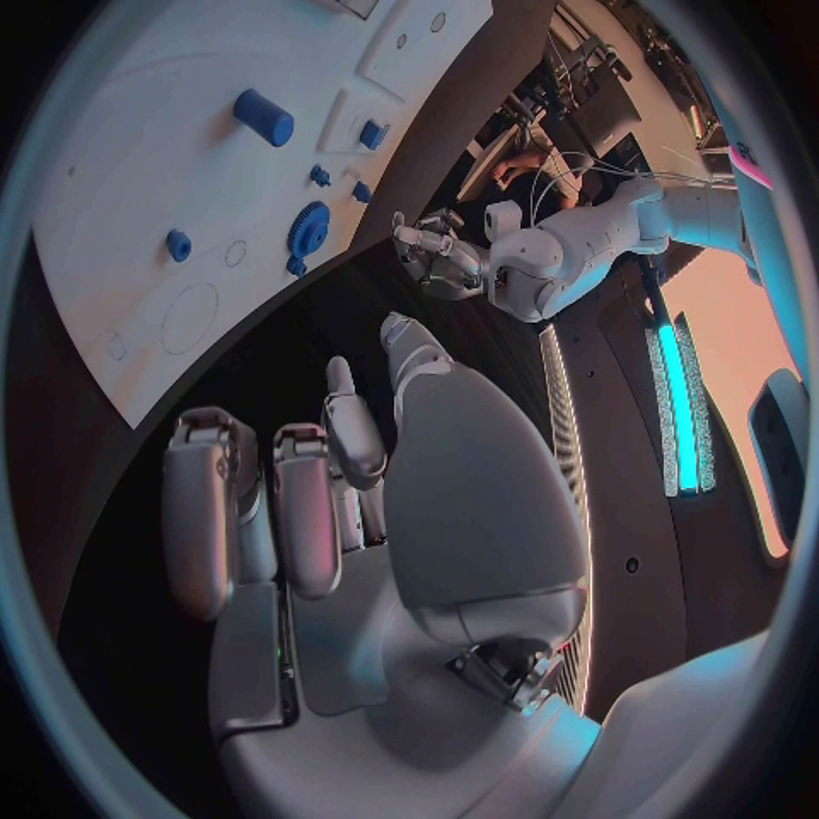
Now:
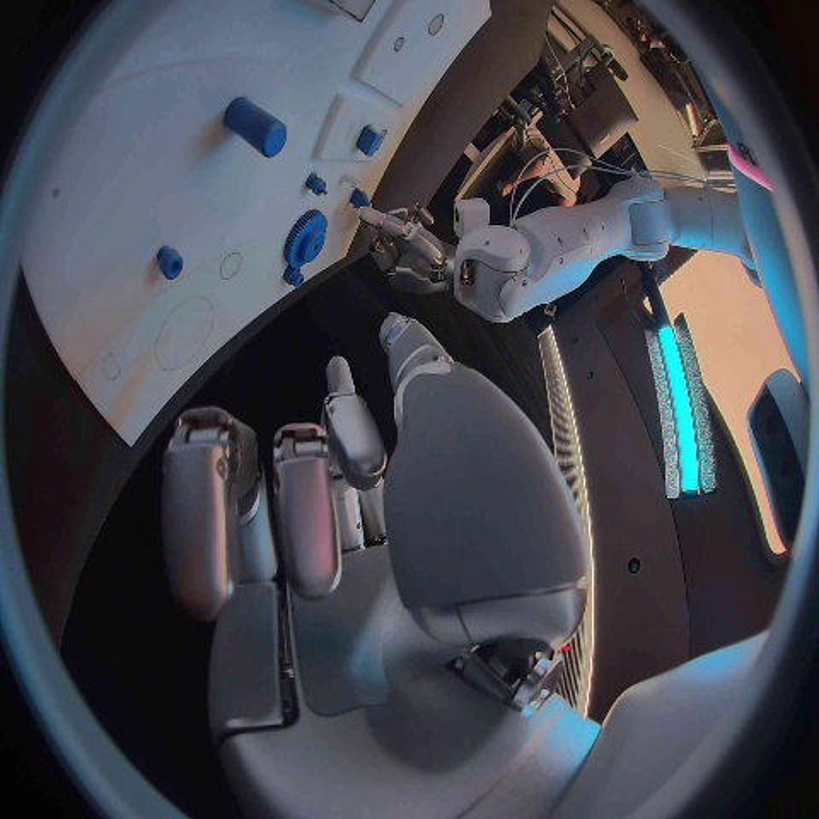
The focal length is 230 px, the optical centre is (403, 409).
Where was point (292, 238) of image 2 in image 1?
[296, 228]
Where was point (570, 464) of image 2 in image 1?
[570, 464]
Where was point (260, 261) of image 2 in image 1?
[264, 250]
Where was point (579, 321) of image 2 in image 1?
[580, 320]
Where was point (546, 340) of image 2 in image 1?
[548, 340]
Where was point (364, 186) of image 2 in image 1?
[366, 179]
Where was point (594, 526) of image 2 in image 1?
[593, 526]
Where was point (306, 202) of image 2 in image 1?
[310, 193]
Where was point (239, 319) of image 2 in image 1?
[243, 307]
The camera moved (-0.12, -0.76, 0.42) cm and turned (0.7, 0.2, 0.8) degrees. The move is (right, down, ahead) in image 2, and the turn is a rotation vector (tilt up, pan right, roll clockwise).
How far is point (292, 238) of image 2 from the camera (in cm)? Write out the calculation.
Match in image 1: (296, 228)
Lens distortion: too large to triangulate
Estimated depth ≈ 20.1 cm
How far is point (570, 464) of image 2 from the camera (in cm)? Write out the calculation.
Match in image 1: (570, 464)
Lens distortion: too large to triangulate
Estimated depth ≈ 133.0 cm
